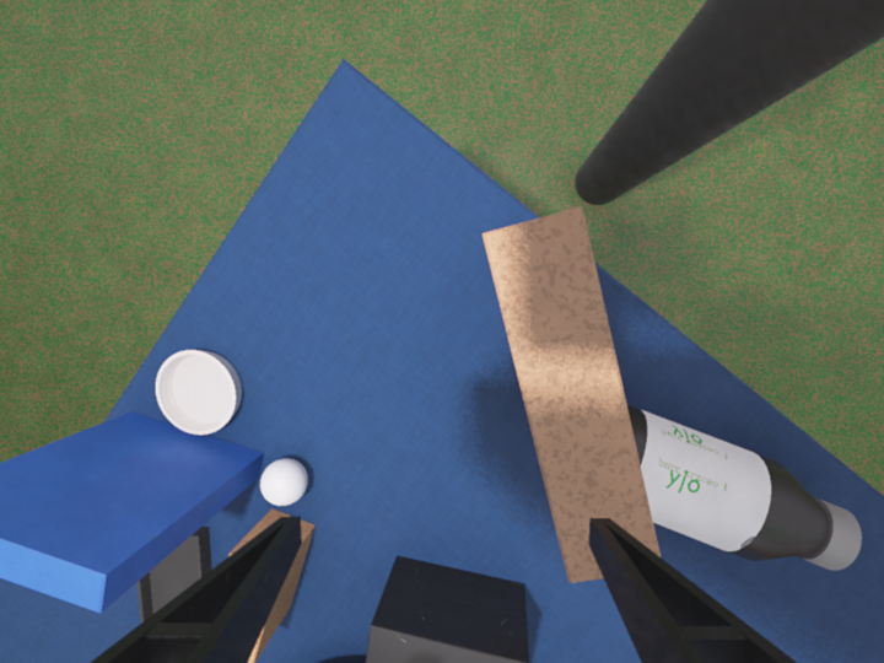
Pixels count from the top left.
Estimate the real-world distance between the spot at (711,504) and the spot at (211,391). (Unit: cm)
27.6

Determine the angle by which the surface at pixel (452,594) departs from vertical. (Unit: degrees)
0

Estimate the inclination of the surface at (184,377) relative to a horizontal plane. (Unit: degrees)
0

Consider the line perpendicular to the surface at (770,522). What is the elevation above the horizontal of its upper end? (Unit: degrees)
82

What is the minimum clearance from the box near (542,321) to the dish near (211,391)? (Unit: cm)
16.6

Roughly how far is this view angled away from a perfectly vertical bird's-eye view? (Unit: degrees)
11

